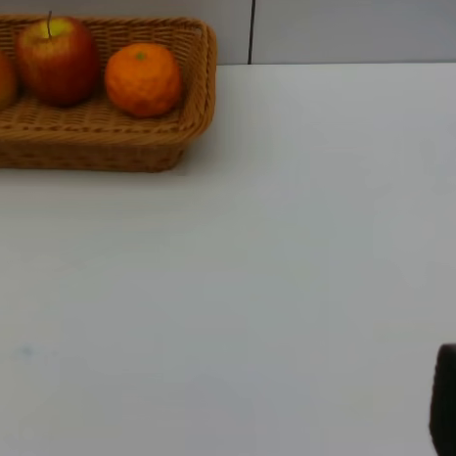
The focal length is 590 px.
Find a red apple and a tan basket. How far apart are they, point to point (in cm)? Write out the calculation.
Red apple: pixel (55, 49), depth ~ 56.7 cm
Tan basket: pixel (90, 135), depth ~ 50.2 cm
Difference in the image plane ~ 10.0 cm
Depth difference = 56.7 - 50.2 = 6.5 cm
Total distance = sqrt(difference in the image plane**2 + depth difference**2) = sqrt(10.0**2 + 6.5**2) = 11.9 cm
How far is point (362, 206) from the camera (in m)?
0.537
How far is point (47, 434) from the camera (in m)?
0.394
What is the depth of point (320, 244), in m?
0.507
